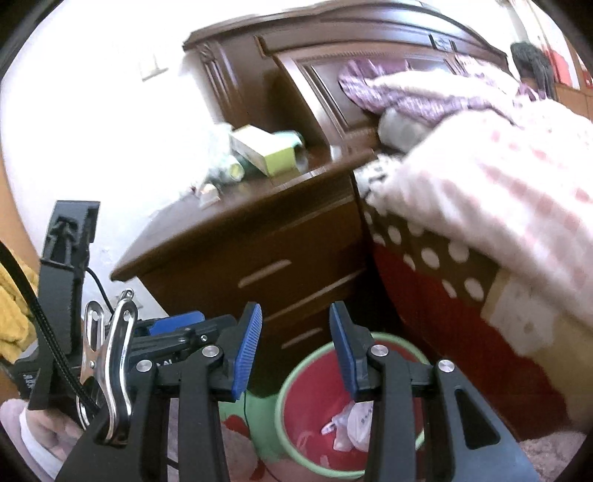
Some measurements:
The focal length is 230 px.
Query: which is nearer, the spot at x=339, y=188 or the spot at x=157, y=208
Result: the spot at x=339, y=188
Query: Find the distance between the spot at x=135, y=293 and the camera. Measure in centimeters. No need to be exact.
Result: 68 cm
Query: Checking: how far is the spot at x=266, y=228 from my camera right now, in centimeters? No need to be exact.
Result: 34 cm
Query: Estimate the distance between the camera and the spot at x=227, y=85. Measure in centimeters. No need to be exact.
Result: 49 cm
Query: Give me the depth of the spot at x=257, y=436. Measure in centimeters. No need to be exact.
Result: 46 cm
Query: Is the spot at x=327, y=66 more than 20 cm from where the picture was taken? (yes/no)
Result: yes
